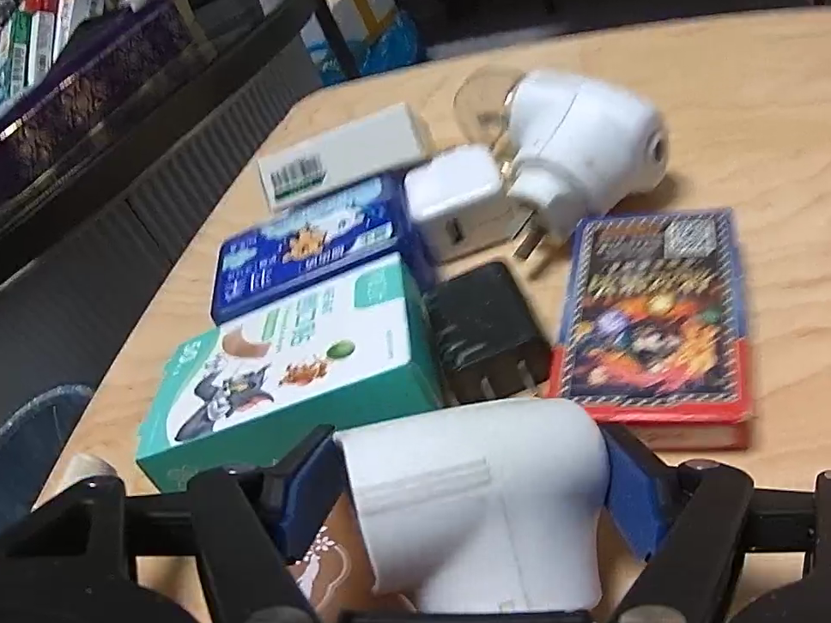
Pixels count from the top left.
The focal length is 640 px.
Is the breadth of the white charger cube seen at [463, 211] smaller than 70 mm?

yes

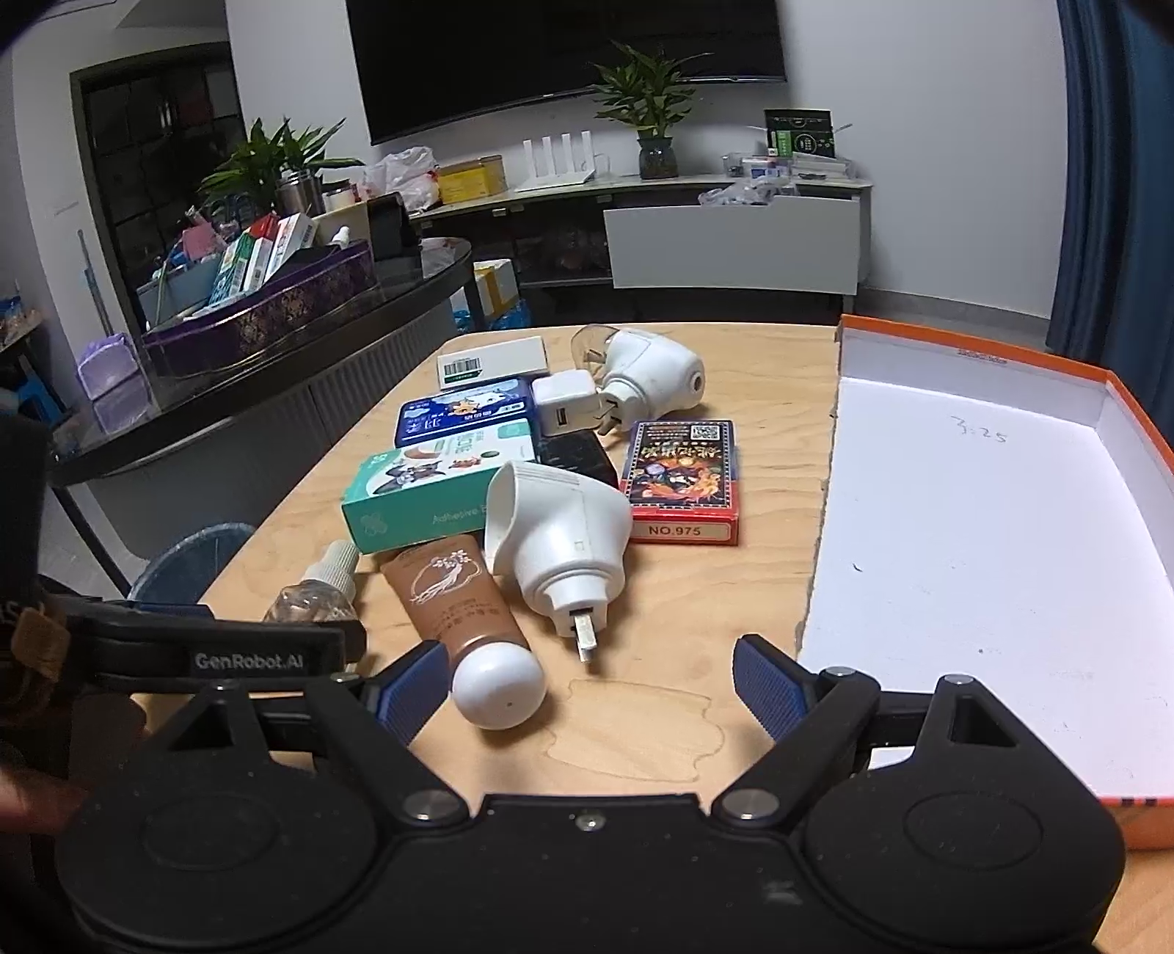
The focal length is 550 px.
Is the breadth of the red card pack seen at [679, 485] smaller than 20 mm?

no

